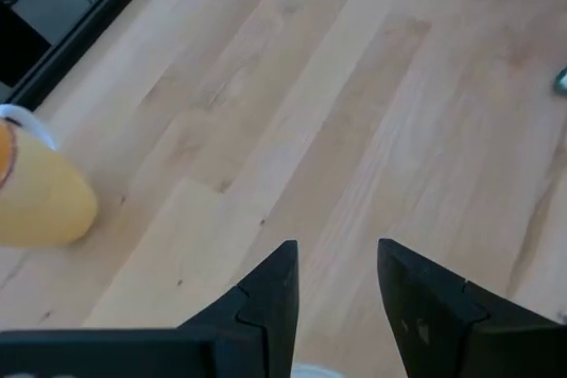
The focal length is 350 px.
State the distance between the gripper fingertips and the mug. (in centimetres) ~23.7cm
